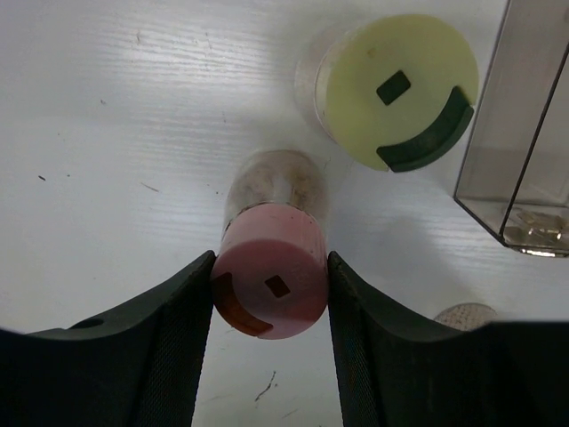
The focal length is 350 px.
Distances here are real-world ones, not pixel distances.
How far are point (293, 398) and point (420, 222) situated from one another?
18.9cm

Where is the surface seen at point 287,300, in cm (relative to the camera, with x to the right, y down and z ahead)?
(0.1, 3.0, 12.8)

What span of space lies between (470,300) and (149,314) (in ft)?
0.829

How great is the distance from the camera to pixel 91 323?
0.250ft

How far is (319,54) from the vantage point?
0.646 feet

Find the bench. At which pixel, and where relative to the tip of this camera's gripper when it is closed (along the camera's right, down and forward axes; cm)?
(107, 133), offset (-10.4, -6.8, 6.5)

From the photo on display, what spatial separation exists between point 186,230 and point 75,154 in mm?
84

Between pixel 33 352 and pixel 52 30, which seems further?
pixel 52 30

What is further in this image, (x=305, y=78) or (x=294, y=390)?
(x=294, y=390)

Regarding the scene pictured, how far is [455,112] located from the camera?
0.106m

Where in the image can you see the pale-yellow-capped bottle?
(396, 89)

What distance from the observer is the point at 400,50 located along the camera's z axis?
99 millimetres

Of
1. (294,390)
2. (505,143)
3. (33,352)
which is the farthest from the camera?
(294,390)

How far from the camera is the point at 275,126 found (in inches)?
8.38

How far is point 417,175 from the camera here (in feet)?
0.735

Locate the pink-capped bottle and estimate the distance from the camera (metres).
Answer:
(271,289), 0.126 metres

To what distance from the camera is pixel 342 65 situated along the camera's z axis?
101mm

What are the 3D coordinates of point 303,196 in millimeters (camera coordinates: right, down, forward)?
(10, -11, 188)

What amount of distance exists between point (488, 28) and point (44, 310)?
1.166 ft

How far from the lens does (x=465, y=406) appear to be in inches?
1.48
